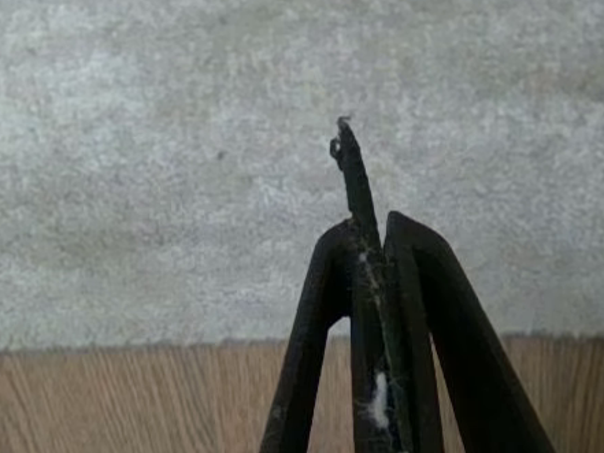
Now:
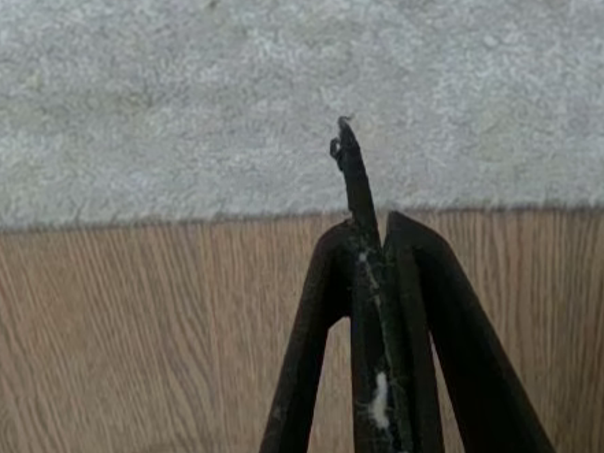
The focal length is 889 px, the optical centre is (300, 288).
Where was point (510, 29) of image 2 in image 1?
[499, 179]
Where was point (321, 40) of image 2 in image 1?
[322, 189]
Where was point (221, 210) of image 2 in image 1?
[228, 336]
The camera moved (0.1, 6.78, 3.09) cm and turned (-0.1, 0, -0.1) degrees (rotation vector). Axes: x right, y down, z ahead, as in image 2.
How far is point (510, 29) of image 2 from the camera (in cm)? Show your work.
Match in image 1: (499, 179)
Lens distortion: small
Corrected for the turn = (499, 179) rotated by (0.1, 0, 0.1) degrees = (499, 178)
Shift in y = 178 - 29 = 149 px
Pixels from centre = 178 - 288 = -110 px
Depth = (focal length * move down - pixels from centre * move ahead) / shift = (889 * 6.78 - (-110) * 3.09) / 149 = (6027.42 - (-339.9)) / 149 = 6367.32 / 149 = 42.7 cm
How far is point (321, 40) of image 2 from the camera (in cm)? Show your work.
Match in image 1: (322, 189)
Lens distortion: small
Corrected for the turn = (322, 189) rotated by (0.1, 0, 0.1) degrees = (322, 187)
Shift in y = 187 - 40 = 147 px
Pixels from centre = 187 - 288 = -101 px
Depth = (focal length * move down - pixels from centre * move ahead) / shift = (889 * 6.78 - (-101) * 3.09) / 147 = (6027.42 - (-312.09)) / 147 = 6339.51 / 147 = 43.1 cm
